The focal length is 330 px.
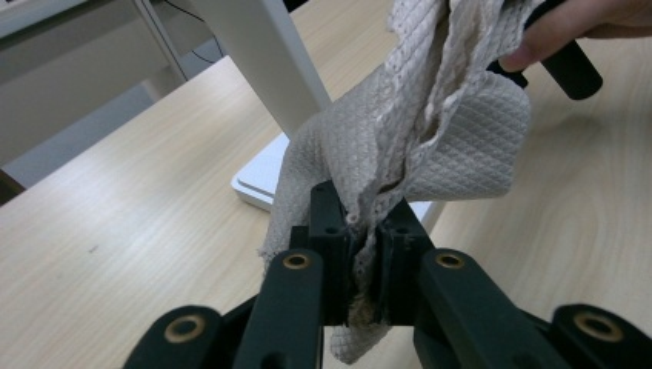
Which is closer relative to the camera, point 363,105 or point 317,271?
point 317,271

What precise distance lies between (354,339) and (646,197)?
23.6cm

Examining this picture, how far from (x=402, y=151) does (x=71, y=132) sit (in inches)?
104.92

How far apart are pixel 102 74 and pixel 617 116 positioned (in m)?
1.69

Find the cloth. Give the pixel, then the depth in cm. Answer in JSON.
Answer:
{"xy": [400, 129], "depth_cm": 8.6}

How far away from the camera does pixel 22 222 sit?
36.9cm

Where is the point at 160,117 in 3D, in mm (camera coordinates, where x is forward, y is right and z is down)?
(471, -233, -95)

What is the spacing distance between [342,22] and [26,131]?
1.38 meters

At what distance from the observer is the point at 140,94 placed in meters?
2.29

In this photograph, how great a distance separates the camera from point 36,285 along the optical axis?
0.964ft

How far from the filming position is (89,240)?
31.9 cm

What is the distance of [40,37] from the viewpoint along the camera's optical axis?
121.7cm

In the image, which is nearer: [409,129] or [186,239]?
[409,129]

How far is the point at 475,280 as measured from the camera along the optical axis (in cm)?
6.4

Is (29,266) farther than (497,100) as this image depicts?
Yes

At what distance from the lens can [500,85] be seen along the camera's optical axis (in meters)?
0.09

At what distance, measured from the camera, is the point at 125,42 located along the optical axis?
143.2 centimetres

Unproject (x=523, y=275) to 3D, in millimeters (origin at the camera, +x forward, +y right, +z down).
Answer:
(200, 119, 55)
